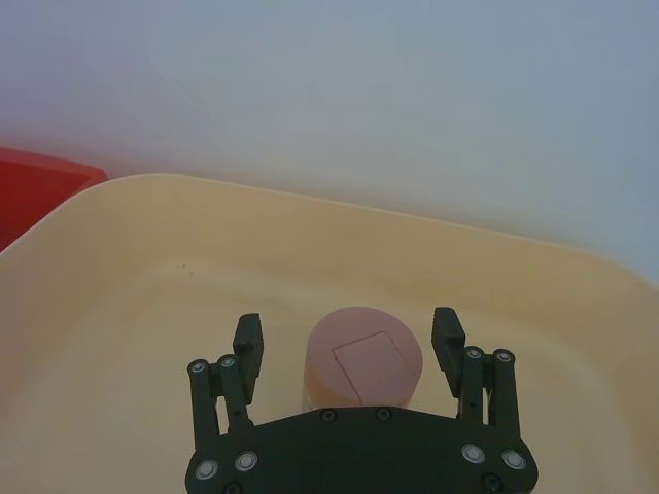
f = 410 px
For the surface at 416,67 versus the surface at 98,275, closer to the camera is the surface at 416,67.
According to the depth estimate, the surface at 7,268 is 195 millimeters from the camera.
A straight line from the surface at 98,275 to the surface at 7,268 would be 64 millimeters long.
